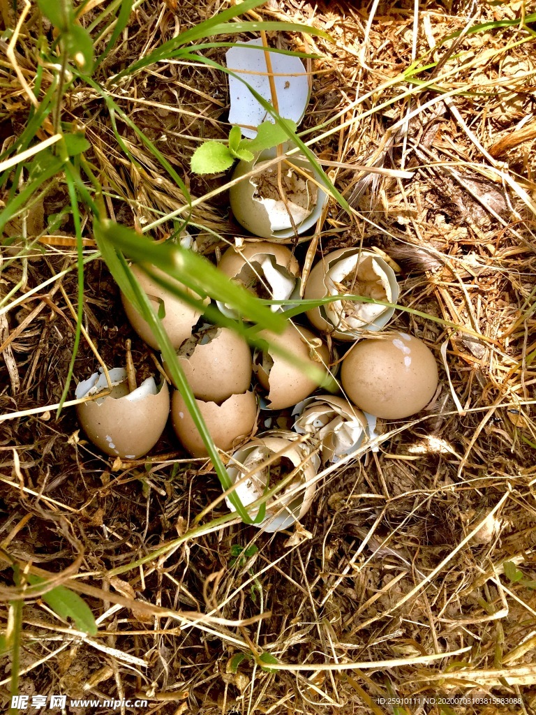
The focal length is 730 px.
1. the camera and the empty egg shell half at pixel column 273, row 475 more than 42 cm apart? Return a boolean.
False
2. the camera and the intact brown egg at pixel column 390, row 376 more than 40 cm apart? Return a boolean.
False
3. the camera and the white eggshell fragment at pixel column 261, row 84 more than 10 cm apart? Return a boolean.
True
4. the camera and the cracked egg shell at pixel column 268, row 200 more than 40 cm apart? Return a boolean.
False
